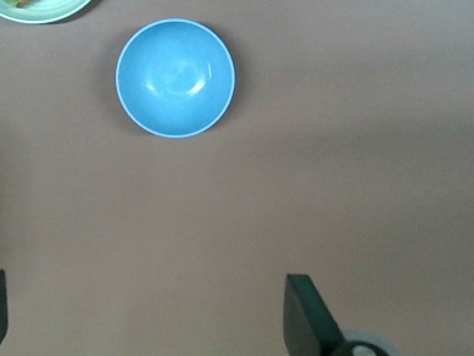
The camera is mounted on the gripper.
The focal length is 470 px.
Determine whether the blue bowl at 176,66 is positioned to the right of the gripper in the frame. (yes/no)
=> Yes
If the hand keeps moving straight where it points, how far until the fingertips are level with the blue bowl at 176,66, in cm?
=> ~41.3cm
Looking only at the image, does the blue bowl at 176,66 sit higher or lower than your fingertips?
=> Higher
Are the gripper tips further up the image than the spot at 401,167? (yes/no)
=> No
